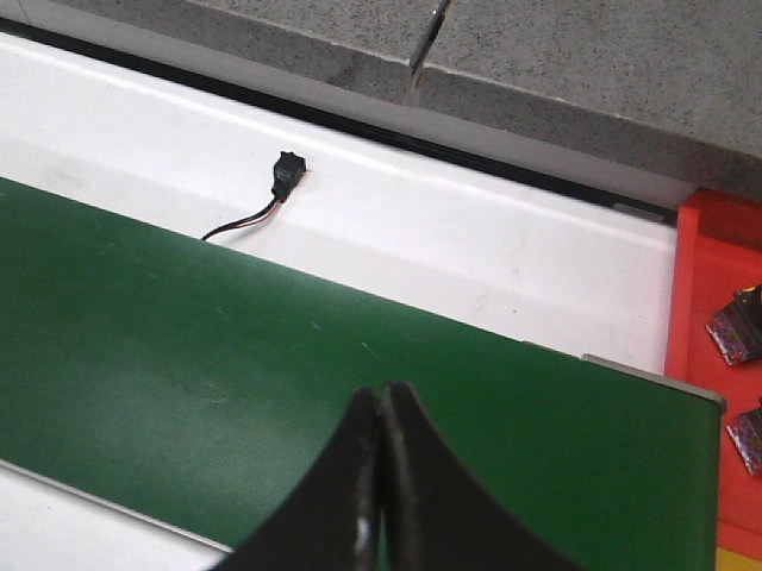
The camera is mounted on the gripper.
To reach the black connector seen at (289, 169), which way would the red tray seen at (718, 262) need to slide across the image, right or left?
left
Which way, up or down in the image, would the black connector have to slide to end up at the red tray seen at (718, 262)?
down
